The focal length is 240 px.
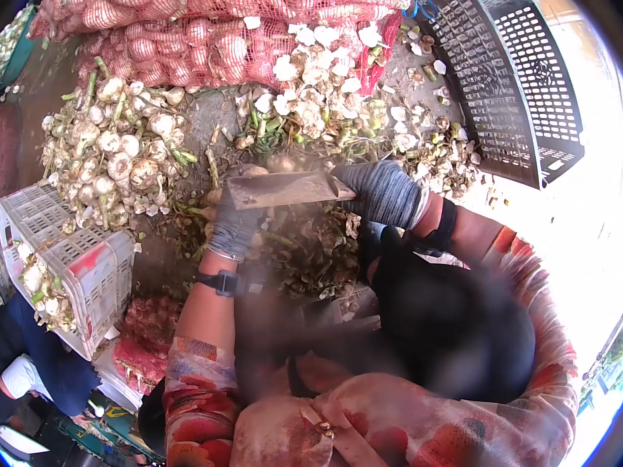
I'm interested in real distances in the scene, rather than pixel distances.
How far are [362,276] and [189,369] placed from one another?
395mm

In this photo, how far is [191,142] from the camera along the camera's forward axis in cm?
46.2

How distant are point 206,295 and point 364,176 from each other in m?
0.261

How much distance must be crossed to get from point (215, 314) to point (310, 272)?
10.92 inches

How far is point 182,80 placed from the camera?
13.07 inches

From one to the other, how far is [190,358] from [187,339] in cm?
2.6

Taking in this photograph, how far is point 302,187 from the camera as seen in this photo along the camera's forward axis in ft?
0.980

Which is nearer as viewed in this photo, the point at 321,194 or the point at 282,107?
the point at 321,194

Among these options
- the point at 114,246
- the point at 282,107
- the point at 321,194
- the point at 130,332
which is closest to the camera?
the point at 321,194

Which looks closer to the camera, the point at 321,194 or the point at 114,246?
the point at 321,194

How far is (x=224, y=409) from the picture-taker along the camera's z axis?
8.79 inches

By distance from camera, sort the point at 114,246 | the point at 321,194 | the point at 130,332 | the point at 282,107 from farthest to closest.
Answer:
the point at 130,332 > the point at 114,246 > the point at 282,107 > the point at 321,194

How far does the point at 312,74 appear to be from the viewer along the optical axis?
1.169 ft

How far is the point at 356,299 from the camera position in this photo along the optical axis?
0.623 metres

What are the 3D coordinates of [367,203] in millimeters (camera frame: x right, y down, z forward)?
(73, -39, 306)

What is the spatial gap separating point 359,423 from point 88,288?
0.585m

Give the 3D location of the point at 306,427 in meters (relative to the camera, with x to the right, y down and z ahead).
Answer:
(0.000, 0.174, 0.163)

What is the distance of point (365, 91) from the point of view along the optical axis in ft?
1.281

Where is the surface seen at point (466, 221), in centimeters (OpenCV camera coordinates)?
(20.4, -1.6, 26.6)

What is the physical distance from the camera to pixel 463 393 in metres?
0.292

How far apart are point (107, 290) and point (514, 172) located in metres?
1.017

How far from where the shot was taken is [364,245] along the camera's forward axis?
0.498 meters

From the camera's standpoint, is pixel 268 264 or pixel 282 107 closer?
pixel 282 107
